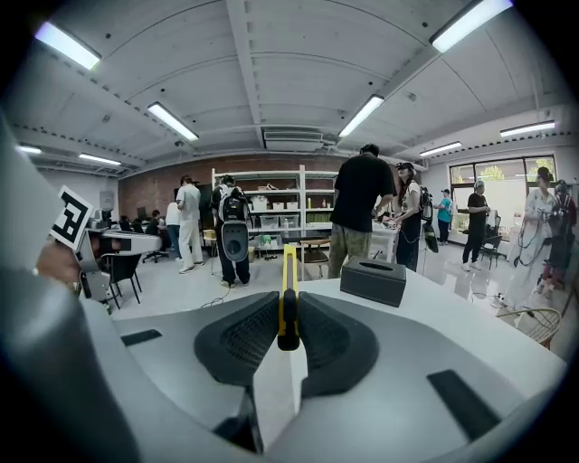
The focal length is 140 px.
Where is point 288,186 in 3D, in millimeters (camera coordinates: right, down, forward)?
(-132, -1117, 3361)

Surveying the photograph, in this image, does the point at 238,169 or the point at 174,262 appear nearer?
the point at 174,262

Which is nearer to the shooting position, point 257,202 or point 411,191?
point 411,191

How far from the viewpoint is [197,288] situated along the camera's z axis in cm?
156.3

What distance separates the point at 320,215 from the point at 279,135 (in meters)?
2.025

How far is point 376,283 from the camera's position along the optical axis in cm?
33.9

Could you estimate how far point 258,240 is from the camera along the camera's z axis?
2.832 m

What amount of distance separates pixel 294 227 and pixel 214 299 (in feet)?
6.604

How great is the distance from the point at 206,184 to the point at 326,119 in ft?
10.532

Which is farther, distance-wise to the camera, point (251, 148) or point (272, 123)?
point (251, 148)

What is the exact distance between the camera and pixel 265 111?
197.2 cm

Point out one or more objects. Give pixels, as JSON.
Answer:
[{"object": "yellow utility knife", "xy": [287, 285]}]

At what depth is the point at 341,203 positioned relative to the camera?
1203 millimetres

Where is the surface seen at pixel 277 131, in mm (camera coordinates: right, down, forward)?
(-327, -2021, 2415)

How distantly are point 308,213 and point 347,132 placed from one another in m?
1.879

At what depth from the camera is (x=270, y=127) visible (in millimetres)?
2384

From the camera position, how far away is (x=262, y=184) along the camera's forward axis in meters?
3.274

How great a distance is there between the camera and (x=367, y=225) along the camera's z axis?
108.1 cm
